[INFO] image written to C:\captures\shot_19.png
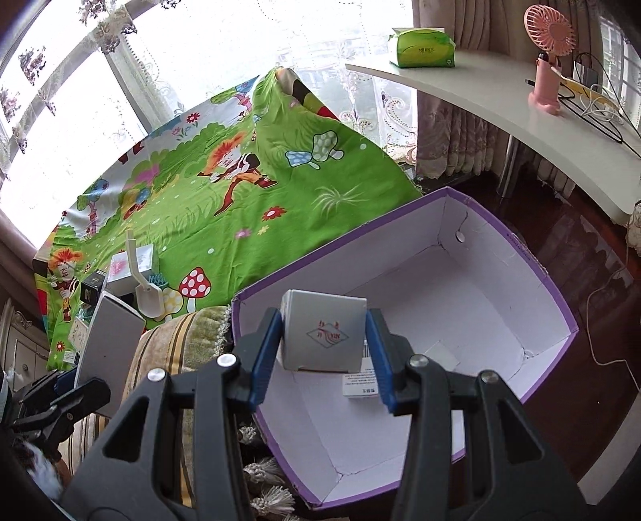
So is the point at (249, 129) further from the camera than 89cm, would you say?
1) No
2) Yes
1
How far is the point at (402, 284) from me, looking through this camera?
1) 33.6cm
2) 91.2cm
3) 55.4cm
1
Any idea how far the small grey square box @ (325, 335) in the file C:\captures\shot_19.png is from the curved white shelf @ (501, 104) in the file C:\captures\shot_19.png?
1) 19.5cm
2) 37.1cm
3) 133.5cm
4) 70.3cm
2
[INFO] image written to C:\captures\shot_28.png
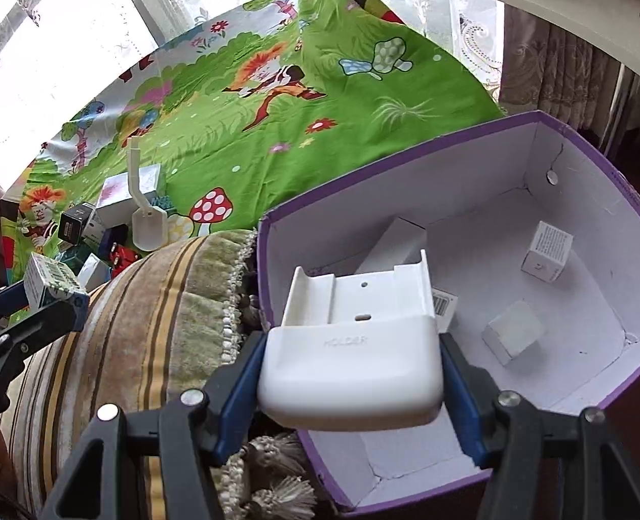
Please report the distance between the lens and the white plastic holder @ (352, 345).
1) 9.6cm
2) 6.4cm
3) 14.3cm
1
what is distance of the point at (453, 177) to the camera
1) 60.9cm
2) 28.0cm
2
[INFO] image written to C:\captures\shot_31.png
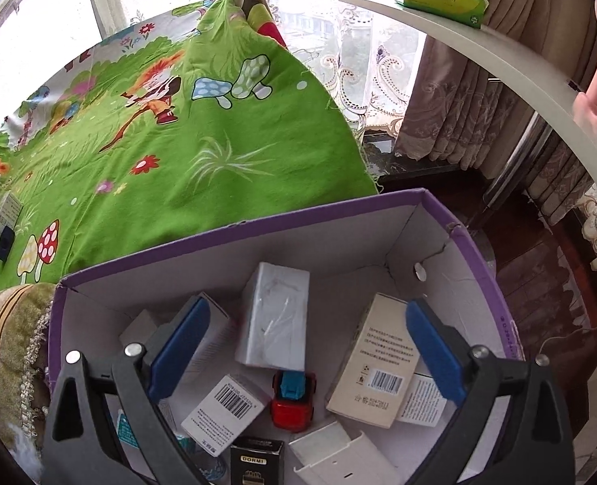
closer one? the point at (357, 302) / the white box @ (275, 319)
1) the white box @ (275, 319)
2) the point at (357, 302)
1
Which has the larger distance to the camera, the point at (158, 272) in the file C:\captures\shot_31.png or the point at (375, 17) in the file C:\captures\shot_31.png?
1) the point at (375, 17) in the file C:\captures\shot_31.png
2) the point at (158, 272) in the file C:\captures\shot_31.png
1
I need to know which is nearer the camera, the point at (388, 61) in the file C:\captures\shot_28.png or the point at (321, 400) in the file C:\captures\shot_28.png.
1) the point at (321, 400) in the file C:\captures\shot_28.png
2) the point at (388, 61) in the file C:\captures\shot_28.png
1
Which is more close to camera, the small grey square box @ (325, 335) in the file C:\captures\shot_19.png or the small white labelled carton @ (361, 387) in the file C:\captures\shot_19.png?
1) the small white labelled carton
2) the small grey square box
2
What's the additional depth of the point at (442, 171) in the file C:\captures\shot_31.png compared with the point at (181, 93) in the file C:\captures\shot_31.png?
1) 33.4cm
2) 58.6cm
2
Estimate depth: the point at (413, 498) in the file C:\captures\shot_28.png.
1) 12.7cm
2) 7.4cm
1
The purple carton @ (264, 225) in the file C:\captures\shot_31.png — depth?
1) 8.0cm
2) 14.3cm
2
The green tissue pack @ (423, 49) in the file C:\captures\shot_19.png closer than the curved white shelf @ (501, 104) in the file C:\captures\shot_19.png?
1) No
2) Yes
1
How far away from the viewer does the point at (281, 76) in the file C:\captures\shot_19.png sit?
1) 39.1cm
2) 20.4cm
1
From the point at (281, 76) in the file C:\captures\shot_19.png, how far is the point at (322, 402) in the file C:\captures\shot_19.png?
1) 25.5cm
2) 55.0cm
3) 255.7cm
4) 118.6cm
2
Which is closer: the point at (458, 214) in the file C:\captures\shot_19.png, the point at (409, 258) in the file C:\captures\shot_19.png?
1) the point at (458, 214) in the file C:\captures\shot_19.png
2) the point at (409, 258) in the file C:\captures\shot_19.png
1
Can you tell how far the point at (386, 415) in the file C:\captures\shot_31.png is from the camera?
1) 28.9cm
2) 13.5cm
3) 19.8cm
2
